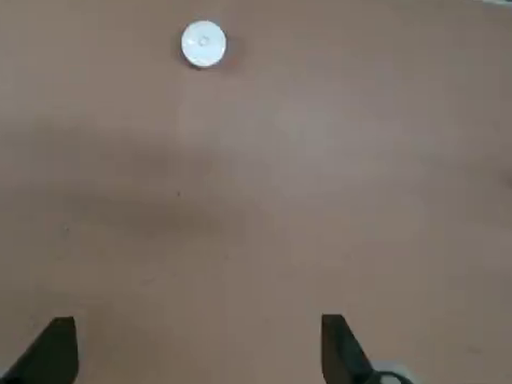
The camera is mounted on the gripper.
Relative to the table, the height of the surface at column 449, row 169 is 0.0 centimeters.
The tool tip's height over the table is 37.6 centimeters.
